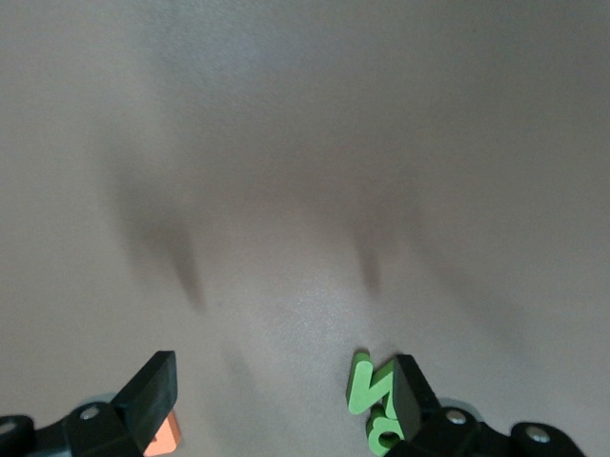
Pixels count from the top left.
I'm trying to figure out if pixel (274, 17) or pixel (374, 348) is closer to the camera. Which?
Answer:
pixel (274, 17)
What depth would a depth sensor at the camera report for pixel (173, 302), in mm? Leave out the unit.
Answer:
192
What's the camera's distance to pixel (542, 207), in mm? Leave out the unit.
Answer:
184
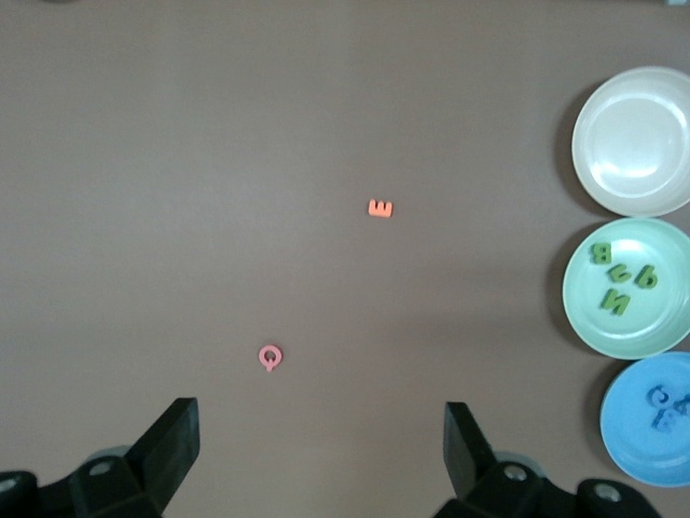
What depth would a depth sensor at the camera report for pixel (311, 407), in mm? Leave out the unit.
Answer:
627
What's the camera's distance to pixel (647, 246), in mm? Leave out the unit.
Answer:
590
